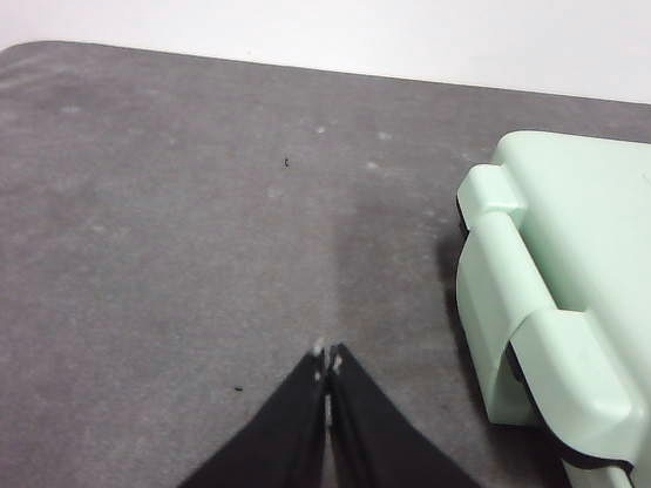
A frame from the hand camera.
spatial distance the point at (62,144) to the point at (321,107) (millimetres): 259
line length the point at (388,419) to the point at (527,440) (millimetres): 194
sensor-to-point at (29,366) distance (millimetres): 258
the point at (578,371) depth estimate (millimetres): 181
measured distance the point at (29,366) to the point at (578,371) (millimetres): 240
